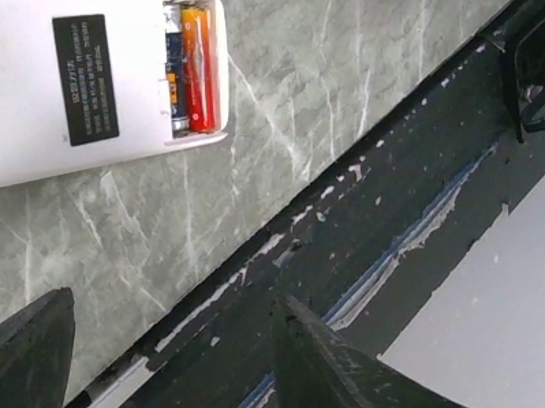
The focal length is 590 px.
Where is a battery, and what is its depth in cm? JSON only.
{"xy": [174, 36], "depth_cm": 19.6}
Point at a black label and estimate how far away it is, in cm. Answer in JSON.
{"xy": [82, 38], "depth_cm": 17.2}
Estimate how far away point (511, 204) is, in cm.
39.2
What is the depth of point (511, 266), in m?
0.417
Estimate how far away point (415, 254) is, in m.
0.333
